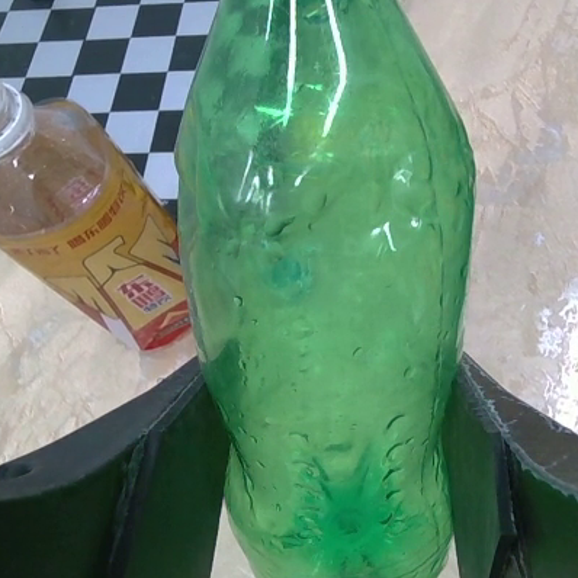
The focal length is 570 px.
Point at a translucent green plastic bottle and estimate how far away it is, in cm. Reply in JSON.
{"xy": [330, 244], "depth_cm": 8.8}
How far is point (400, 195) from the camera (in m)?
0.089
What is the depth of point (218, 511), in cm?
12.2
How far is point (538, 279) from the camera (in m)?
0.341
